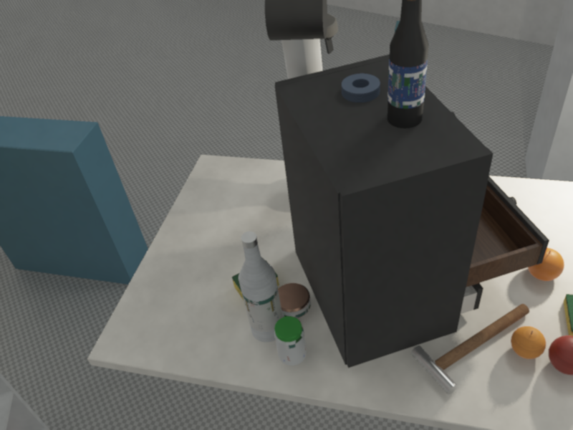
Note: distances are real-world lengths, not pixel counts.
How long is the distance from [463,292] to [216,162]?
0.907 meters

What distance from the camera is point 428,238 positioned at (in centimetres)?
95.4

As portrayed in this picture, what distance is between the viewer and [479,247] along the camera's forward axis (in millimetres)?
1217

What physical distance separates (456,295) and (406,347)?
0.166 meters

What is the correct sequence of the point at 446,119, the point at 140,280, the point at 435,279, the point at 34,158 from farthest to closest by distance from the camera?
1. the point at 34,158
2. the point at 140,280
3. the point at 435,279
4. the point at 446,119

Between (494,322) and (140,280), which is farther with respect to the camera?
(140,280)

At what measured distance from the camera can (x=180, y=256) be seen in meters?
1.445

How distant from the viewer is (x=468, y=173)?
0.875 metres

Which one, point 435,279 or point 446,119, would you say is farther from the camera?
point 435,279

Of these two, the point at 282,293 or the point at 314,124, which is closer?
the point at 314,124

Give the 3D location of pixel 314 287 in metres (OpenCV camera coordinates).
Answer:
(0.065, 0.168, 1.282)

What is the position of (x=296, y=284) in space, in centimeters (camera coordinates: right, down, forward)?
(2.5, 16.5, 129.3)

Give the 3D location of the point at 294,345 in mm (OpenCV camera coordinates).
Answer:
(17, 268, 1124)

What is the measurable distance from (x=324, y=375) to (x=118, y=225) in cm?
153.4

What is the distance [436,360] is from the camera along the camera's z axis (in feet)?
3.701

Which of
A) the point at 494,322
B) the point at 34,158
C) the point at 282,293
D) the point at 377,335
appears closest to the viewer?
the point at 377,335

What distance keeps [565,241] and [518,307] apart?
27.6cm

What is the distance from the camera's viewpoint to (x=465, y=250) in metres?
1.011

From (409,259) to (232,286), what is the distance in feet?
1.722

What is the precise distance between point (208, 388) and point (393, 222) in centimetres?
151.8

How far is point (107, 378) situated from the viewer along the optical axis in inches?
88.42

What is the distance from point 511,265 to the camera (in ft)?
3.752

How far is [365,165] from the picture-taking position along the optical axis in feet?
2.858
